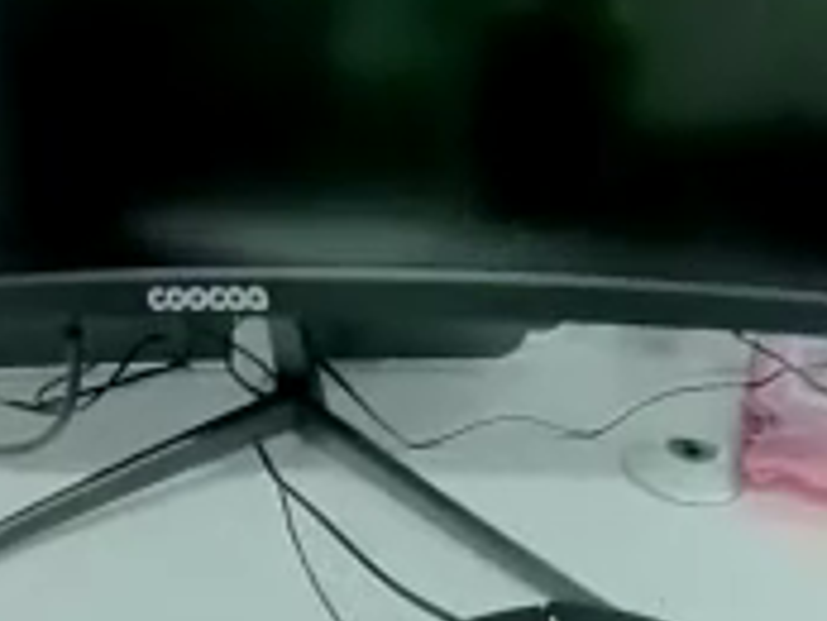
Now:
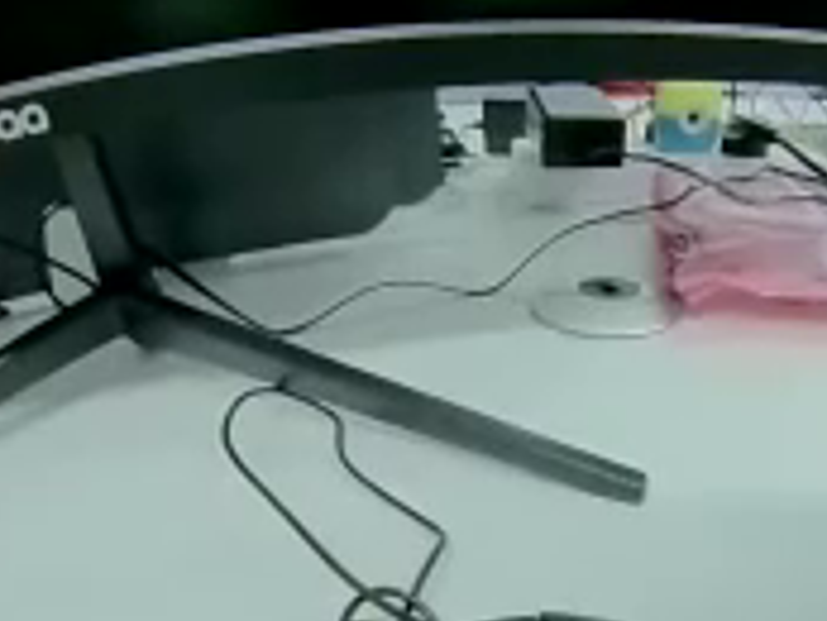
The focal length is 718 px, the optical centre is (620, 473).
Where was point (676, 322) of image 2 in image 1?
[741, 495]
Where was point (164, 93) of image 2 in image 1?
[357, 297]
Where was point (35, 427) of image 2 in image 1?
[209, 495]
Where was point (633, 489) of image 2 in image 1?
out of view
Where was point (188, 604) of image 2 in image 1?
out of view
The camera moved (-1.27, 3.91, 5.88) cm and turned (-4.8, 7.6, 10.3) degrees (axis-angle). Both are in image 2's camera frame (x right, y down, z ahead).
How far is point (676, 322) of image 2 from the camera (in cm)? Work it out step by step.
Match in image 1: (741, 495)
Lens distortion: small
With the camera's turn undone = (741, 495) rotated by (4.8, -7.6, -10.3) degrees = (642, 422)
Disparity in y = 422 - 322 = 100 px
Pixels from centre = 422 - 473 = -51 px
Depth = (focal length * move down - pixels from centre * move ahead) / disparity = (718 * 3.91 - (-51) * 5.88) / 100 = (2807.38 - (-299.88)) / 100 = 3107.26 / 100 = 31.1 cm
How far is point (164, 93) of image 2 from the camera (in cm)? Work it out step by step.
Match in image 1: (357, 297)
Lens distortion: too large to triangulate
Depth by eye: about 15.5 cm
